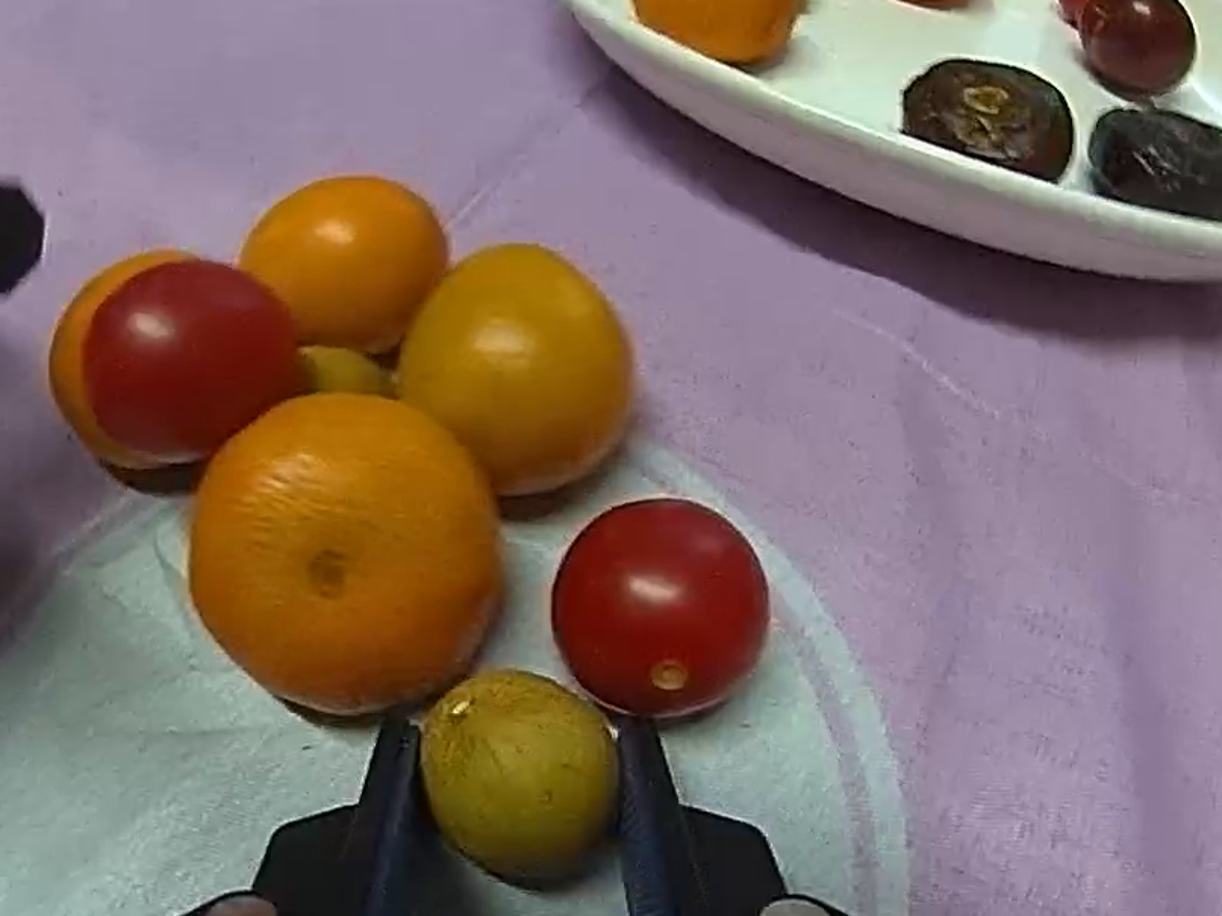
A person facing toward the camera: which side of the red tomato located at column 662, row 595 is the orange located at column 342, row 547 on for them, left or right?
Right

If a reach ended at the red tomato located at column 662, row 595 instead of the orange located at column 342, row 547, which way must the arm go to fix it, right or left?
Left

Suppose the robot wants the white oval plate located at column 856, row 20 dead centre in its view. Should it rotate the camera left or right?
Right

Would the white oval plate located at column 856, row 20 get closer to the centre if the camera's view shifted left?
No

